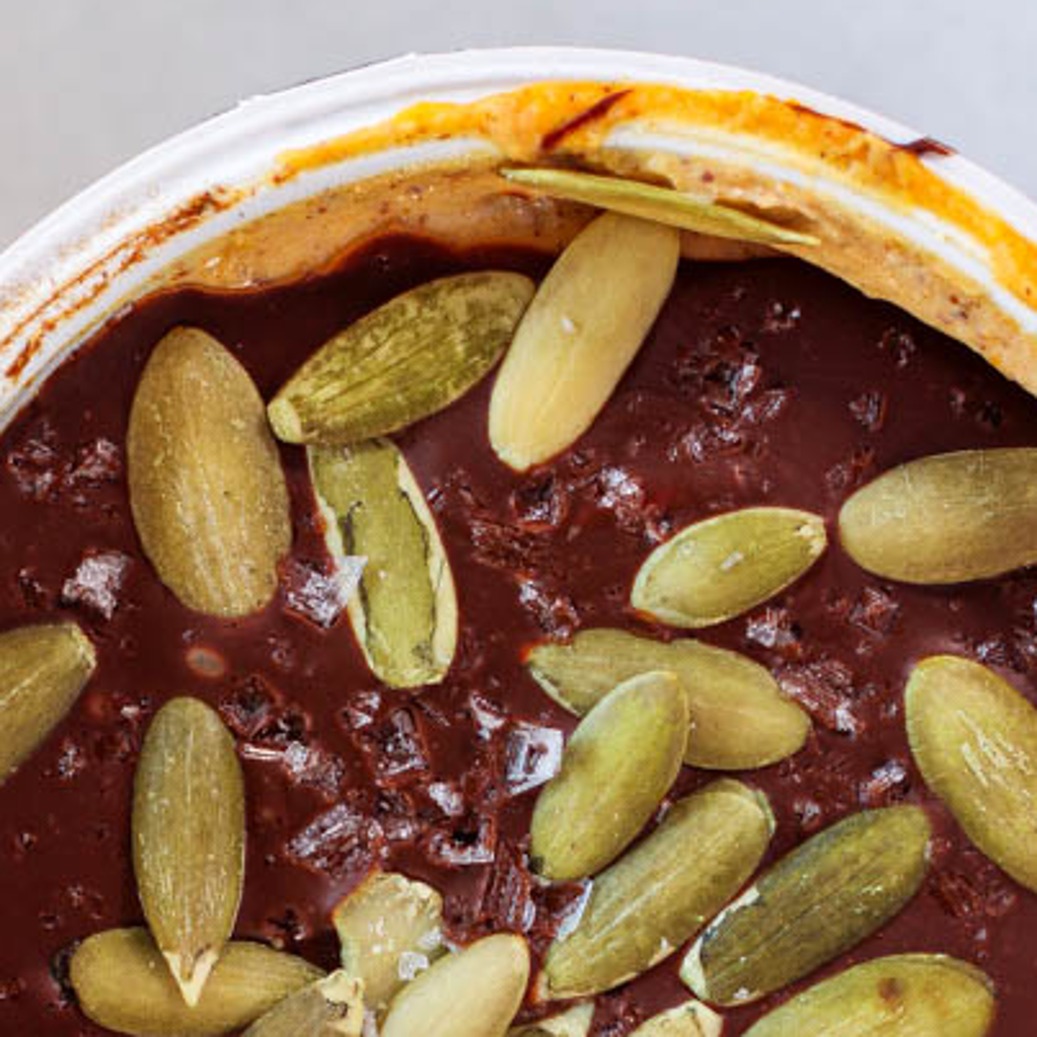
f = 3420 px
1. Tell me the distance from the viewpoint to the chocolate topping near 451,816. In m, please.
0.18
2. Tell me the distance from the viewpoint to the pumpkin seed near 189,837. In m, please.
0.18
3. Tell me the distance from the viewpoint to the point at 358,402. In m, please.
0.18
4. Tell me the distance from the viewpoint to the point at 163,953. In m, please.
0.18
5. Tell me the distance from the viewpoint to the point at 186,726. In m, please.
0.18
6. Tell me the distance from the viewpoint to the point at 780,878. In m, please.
0.18
